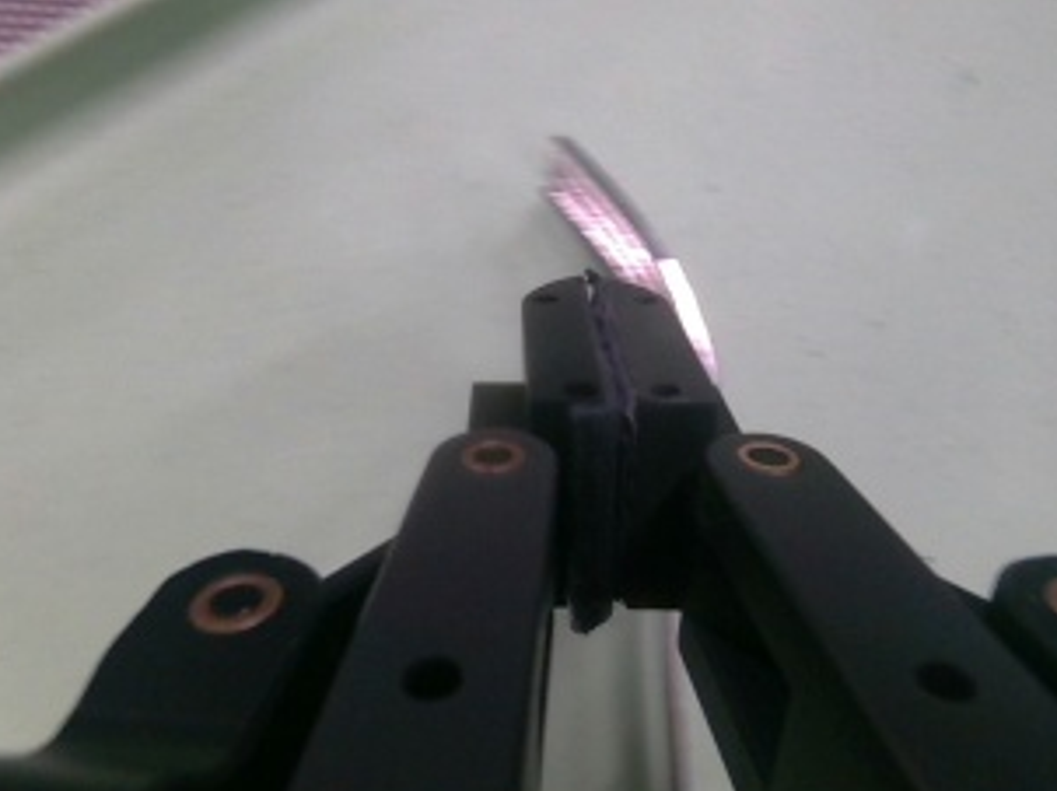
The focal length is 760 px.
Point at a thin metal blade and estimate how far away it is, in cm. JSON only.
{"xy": [582, 194], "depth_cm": 12.9}
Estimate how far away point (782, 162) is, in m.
0.140
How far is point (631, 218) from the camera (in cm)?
13.1
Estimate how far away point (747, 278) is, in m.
0.134
